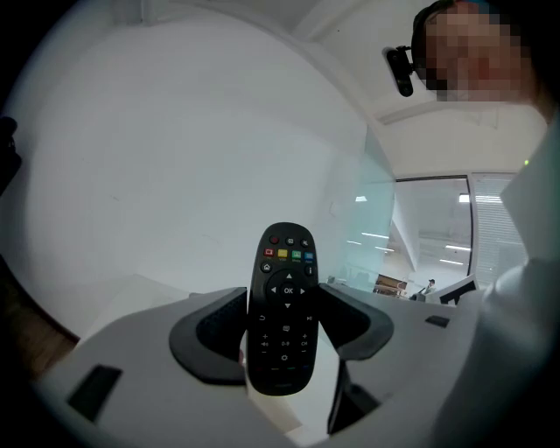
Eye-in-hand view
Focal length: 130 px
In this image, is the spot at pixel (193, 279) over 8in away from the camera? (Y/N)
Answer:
Y
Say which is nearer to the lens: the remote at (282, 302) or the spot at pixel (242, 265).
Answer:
It's the remote at (282, 302).
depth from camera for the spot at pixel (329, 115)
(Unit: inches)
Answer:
About 30.4in.
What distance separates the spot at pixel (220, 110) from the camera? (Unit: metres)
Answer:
Roughly 0.451m from the viewpoint.
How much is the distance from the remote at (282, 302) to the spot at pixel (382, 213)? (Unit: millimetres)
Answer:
Best guess: 1409mm.
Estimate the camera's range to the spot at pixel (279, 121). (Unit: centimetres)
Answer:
Maybe 59.5cm.
